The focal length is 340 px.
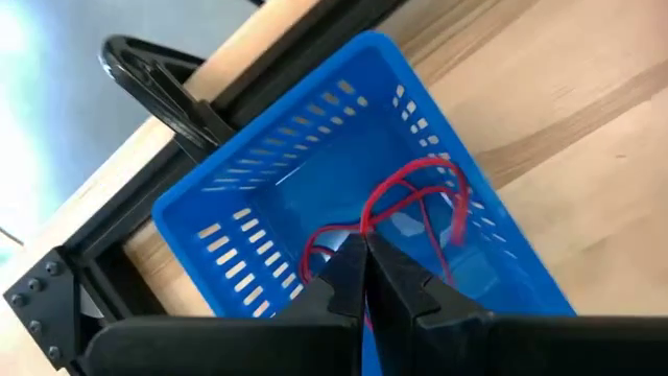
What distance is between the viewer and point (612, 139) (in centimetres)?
14.2

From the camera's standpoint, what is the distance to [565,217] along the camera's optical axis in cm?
15.1

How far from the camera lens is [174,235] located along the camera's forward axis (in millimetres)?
135

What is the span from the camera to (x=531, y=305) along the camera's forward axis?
156 millimetres

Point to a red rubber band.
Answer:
[392,211]

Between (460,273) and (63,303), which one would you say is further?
(63,303)

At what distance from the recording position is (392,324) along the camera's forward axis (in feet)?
0.24

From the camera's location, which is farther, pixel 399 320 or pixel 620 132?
pixel 620 132

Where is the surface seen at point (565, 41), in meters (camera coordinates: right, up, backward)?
(0.096, 0.062, -0.140)

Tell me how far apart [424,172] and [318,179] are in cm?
5.2

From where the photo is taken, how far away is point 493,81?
0.15 meters

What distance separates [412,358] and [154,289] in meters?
0.20

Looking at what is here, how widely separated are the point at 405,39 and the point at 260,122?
0.08 metres

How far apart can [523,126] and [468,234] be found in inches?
2.14

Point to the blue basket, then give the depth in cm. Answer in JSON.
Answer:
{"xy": [303, 198], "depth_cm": 17.6}

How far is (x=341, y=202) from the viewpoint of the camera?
6.76 inches

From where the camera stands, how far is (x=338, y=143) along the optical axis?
166 mm

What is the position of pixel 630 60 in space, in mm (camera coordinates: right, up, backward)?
(120, 53, -136)

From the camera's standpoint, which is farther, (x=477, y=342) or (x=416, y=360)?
(x=416, y=360)
